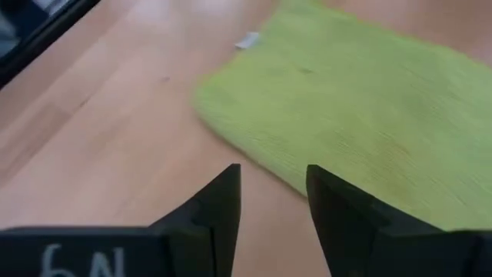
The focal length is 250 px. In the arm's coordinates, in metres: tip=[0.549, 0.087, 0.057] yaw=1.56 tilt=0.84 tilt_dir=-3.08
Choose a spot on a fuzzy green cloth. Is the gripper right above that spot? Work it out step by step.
Fuzzy green cloth: pixel (354, 99)
Going straight down, the gripper lands at: (269, 207)
Gap right in the image: about 0.064 m
Gap up in the image: about 0.075 m
Image right, in the arm's axes = (cos(yaw), sin(yaw)) = (cos(1.56), sin(1.56)) = (0.011, 1.000)
Image up, in the arm's axes = (-sin(yaw), cos(yaw)) = (-1.000, 0.011)
Move = gap right * image right + gap up * image up = 0.064 * (0.011, 1.000) + 0.075 * (-1.000, 0.011) = (-0.074, 0.065) m
New position = tip + move = (0.549, 0.087) + (-0.074, 0.065) = (0.475, 0.152) m
Distance to move = sqrt((-0.074)^2 + 0.065^2) = 0.098 m
Lined up (within 0.02 m)? 0.098 >= 0.02, so no
